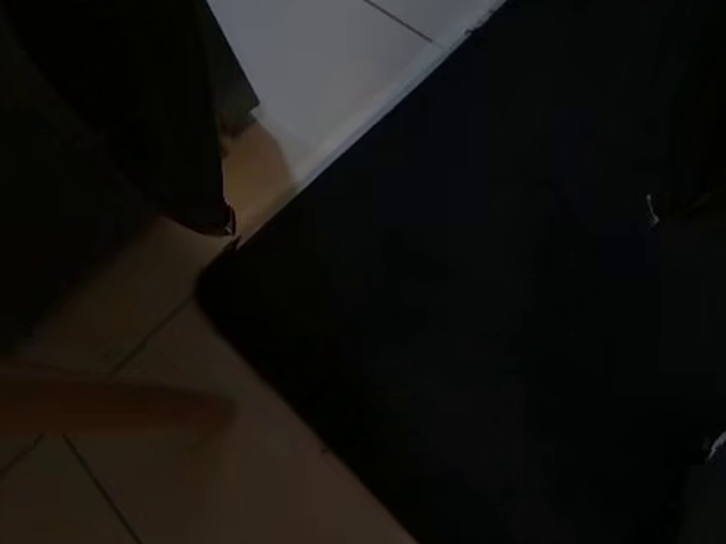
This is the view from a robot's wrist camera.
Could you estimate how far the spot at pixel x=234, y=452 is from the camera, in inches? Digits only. 26.0
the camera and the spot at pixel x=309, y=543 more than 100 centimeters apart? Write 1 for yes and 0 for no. 0
